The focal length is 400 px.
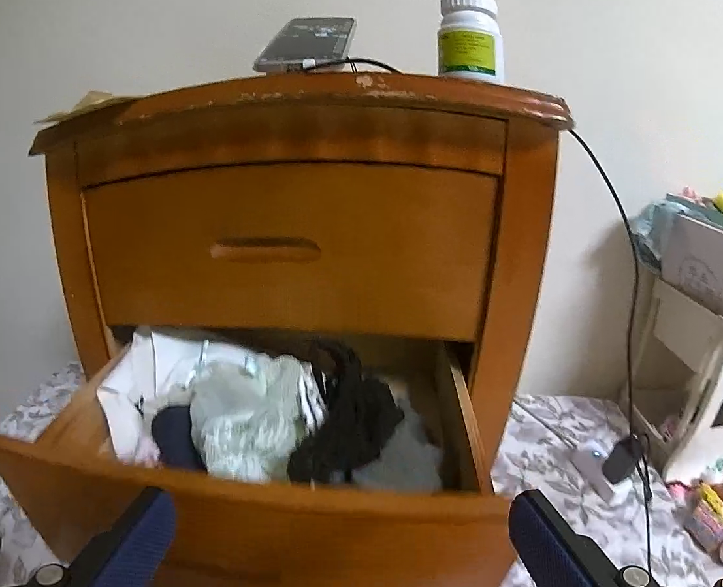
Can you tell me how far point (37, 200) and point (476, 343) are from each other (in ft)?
3.223

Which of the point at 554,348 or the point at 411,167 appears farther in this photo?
the point at 554,348

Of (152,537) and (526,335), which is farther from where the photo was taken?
(526,335)

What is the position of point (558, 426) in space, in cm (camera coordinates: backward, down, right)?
(-64.7, 22.8, 36.9)

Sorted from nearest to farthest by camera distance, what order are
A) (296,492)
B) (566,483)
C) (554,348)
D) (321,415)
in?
1. (296,492)
2. (321,415)
3. (566,483)
4. (554,348)

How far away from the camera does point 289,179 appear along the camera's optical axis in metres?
0.316

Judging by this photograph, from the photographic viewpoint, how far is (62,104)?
0.633 m

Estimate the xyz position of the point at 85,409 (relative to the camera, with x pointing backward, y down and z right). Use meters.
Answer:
(-0.300, 0.097, -0.260)

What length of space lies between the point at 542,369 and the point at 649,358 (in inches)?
10.85

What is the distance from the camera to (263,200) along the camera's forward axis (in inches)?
12.70

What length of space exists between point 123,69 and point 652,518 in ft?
4.031

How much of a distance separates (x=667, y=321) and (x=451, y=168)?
2.098 ft

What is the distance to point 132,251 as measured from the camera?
340 millimetres

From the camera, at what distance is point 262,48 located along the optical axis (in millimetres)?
605

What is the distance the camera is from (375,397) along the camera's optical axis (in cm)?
25.7

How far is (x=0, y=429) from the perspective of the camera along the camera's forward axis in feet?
1.751

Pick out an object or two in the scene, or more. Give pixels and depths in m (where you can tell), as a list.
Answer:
- phone [305, 43]: 0.327 m
- white pill bottle [468, 36]

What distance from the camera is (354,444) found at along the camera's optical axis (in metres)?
0.228
